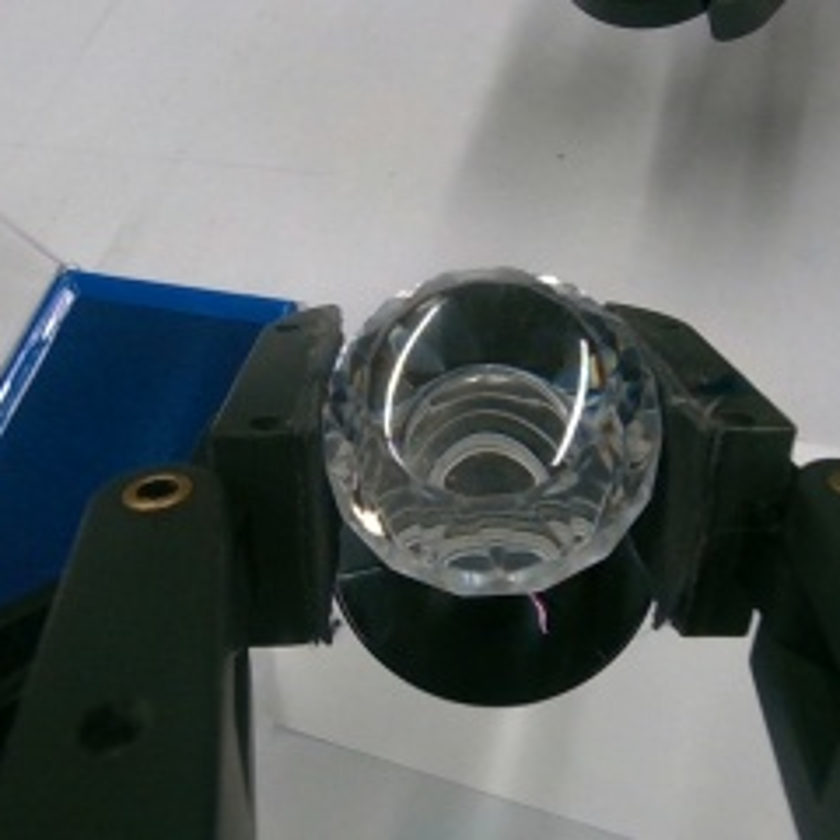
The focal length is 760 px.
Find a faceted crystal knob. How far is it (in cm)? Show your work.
Location: (495, 418)
Endpoints: (493, 271), (493, 593)
Apparent size = 593 - 271 = 322 px
Actual size ≈ 4.1 cm
Depth = focal length * actual size / apparent size = 760 * 4.1 / 322 = 9.7 cm
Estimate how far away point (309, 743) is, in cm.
18.3
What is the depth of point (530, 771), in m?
0.173
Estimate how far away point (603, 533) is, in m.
0.089
